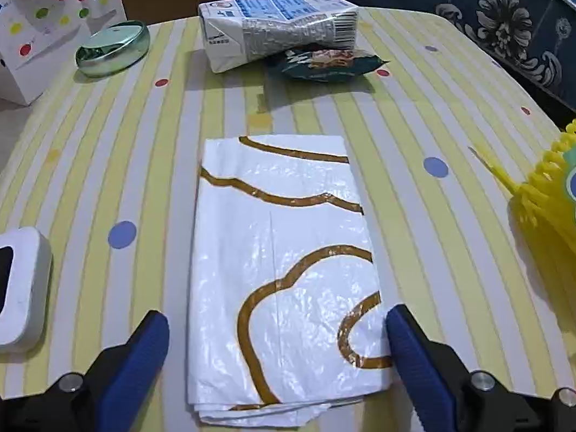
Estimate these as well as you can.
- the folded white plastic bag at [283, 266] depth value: 12.5 centimetres
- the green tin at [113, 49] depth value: 22.1 centimetres
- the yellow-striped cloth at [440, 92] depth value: 20.5 centimetres
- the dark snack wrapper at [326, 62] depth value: 17.9 centimetres
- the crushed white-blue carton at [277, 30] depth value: 18.2 centimetres
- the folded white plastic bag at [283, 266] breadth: 7.2 centimetres
